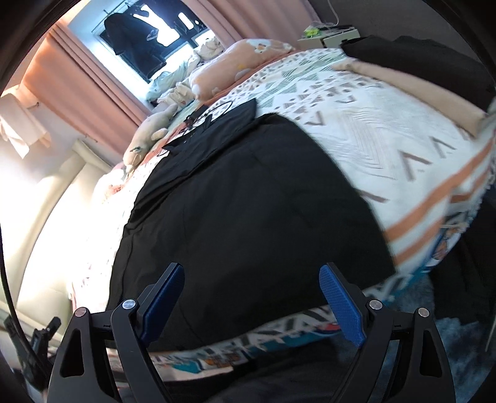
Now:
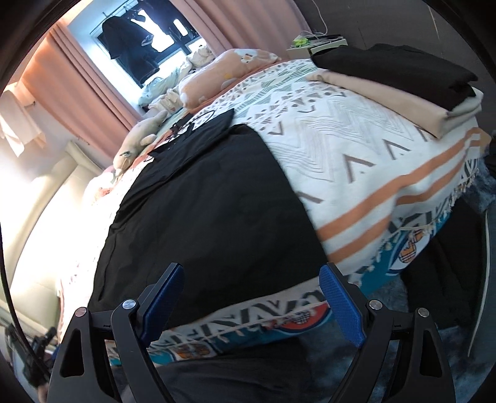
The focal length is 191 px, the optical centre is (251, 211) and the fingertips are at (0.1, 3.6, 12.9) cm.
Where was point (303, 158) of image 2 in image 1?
[354, 152]
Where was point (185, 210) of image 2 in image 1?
[219, 210]
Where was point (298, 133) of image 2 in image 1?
[342, 125]
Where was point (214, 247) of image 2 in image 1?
[266, 253]
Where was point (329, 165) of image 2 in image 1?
[388, 161]
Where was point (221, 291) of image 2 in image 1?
[277, 304]
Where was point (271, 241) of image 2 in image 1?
[338, 245]
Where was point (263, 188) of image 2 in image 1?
[318, 185]
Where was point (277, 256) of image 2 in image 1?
[345, 262]
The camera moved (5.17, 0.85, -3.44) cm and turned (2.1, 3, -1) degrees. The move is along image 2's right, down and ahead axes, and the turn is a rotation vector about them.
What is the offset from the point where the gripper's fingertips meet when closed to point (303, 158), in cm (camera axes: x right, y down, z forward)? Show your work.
Match in image 1: (354, 152)
Lens distortion: too large to triangulate
Depth ≈ 25.9 cm
Right of the camera ≈ 7.5 cm
Down from the camera ≈ -7.6 cm
Offset = (right, down, depth) - fingertips = (7.5, -7.6, 25.9) - (0.1, 3.6, 12.9) = (7.4, -11.2, 13.0) cm
Between the fingers? no
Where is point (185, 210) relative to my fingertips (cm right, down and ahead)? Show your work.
Match in image 1: (219, 210)
Lens distortion: too large to triangulate
Depth ≈ 32.6 cm
Right of the camera ≈ -11.8 cm
Down from the camera ≈ -0.2 cm
Offset = (right, down, depth) - fingertips = (-11.8, -0.2, 32.6) - (0.1, 3.6, 12.9) = (-11.9, -3.8, 19.7) cm
Between the fingers? no
